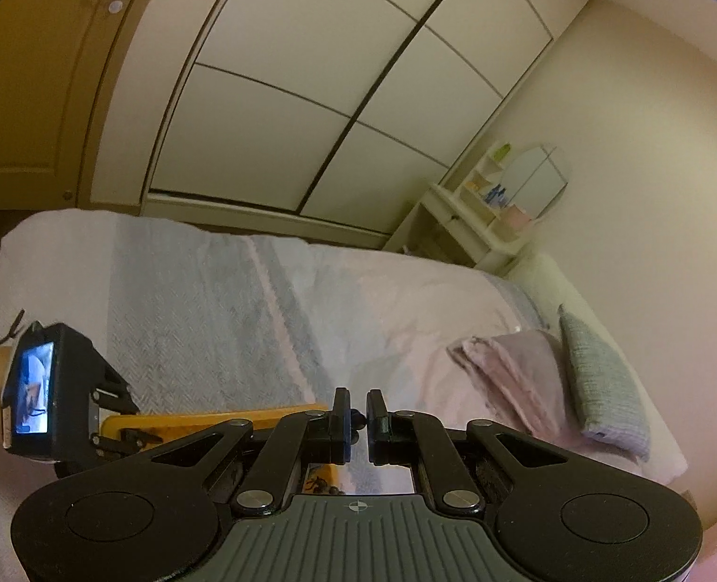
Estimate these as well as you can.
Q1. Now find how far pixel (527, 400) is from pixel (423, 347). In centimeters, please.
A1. Somewhere around 30.6 centimeters.

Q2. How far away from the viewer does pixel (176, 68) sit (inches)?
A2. It's roughly 41.7 inches from the lens.

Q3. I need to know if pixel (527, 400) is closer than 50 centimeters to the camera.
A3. no

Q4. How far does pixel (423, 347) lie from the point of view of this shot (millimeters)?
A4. Pixel (423, 347) sits about 836 millimeters away.

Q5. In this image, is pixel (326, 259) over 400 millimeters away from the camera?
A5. yes

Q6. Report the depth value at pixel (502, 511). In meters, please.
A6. About 0.049 meters from the camera.

